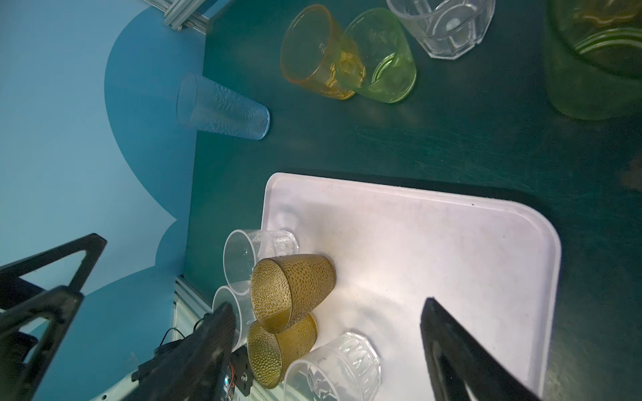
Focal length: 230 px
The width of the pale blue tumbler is 71 mm.
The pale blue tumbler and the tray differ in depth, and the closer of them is the tray.
